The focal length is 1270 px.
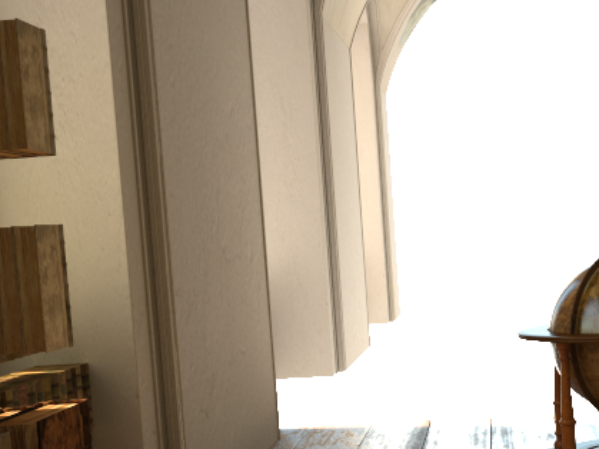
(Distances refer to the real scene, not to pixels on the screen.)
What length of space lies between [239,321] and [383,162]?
13953 millimetres

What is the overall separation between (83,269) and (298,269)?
7.88 m

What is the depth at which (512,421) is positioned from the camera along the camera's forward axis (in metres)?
10.3

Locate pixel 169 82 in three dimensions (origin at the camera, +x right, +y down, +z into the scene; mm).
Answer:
(-747, -820, 7623)

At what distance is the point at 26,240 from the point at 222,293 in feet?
19.4

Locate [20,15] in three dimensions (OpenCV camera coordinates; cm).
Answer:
(-143, -107, 688)

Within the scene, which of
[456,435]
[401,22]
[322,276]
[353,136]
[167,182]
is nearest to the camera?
[167,182]

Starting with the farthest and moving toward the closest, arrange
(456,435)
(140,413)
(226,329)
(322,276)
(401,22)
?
(401,22) > (322,276) > (456,435) > (226,329) > (140,413)

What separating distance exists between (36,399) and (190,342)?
1.66 metres

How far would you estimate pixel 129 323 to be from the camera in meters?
6.80

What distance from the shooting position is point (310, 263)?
14609 mm

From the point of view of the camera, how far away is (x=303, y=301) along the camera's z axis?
48.0 feet

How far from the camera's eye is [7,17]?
689cm

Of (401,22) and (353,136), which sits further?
(401,22)

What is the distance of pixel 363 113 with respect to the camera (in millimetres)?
22420

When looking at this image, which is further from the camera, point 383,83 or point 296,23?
point 383,83

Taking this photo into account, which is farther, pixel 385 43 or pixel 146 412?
pixel 385 43

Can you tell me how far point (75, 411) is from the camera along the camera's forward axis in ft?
9.22

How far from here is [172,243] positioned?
738 cm

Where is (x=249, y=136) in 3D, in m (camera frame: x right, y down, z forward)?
(-0.38, -0.67, 10.01)

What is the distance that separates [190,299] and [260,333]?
87.1 inches

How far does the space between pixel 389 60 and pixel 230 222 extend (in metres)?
14.6

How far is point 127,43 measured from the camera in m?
7.10
